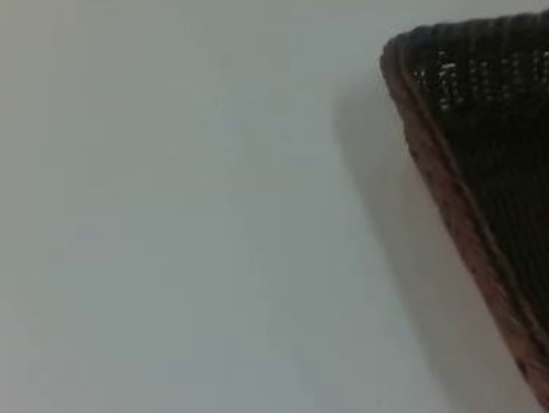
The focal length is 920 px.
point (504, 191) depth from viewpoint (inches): 23.3
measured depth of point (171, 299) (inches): 21.1
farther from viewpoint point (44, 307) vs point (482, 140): point (482, 140)
